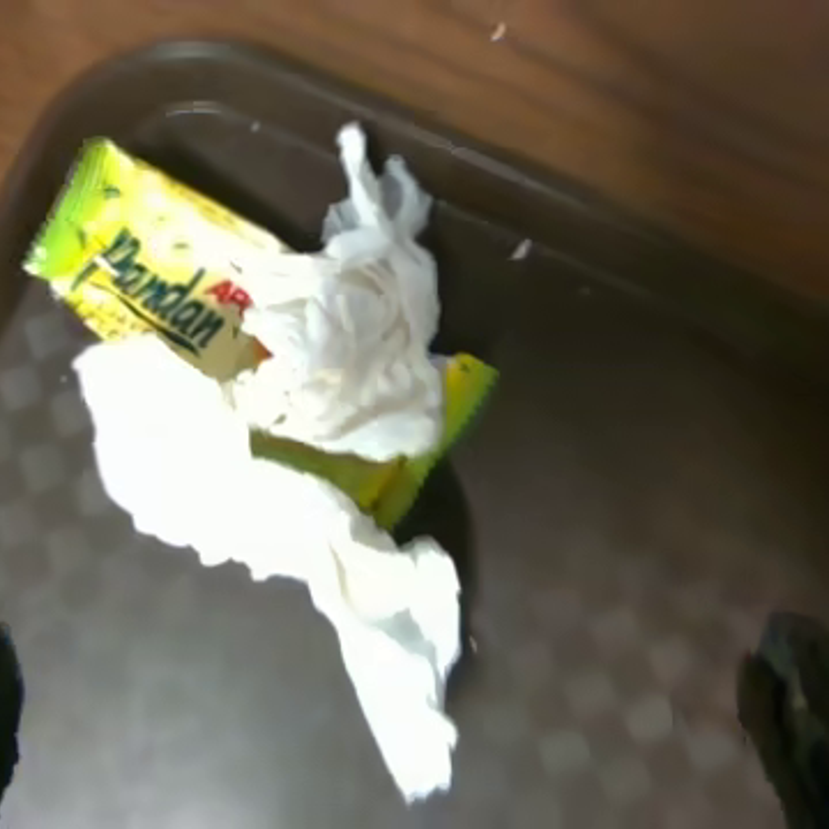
**Question:** Tell me how far into the scene the brown serving tray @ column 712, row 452 sits, measured from the camera. Tell me briefly.
**Answer:** I'd estimate 8.6 inches.

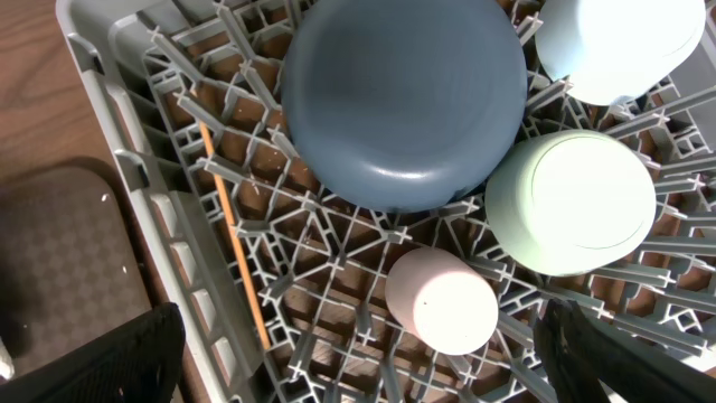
**Question:** Tell me how far into the scene the stick sits, measured from the camera. Tell me briefly.
**Answer:** I'd estimate 12.7 inches.

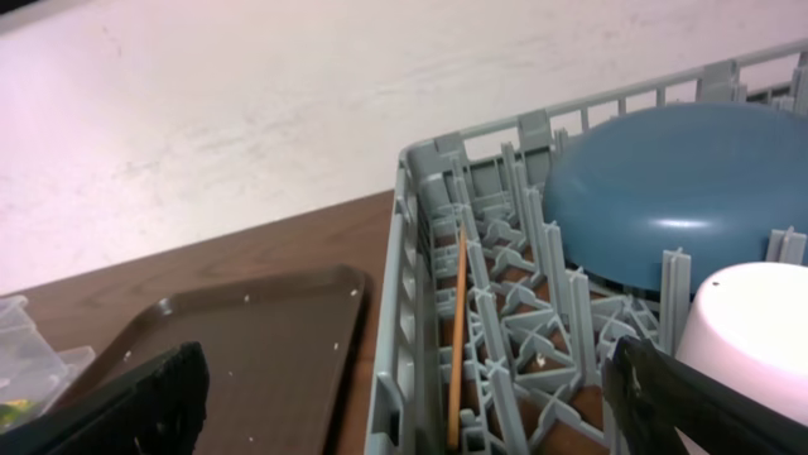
**Question:** Tell me how far into the scene the blue dish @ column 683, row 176 sits, measured from the camera. Tell me briefly.
**Answer:** I'd estimate 10.1 inches.

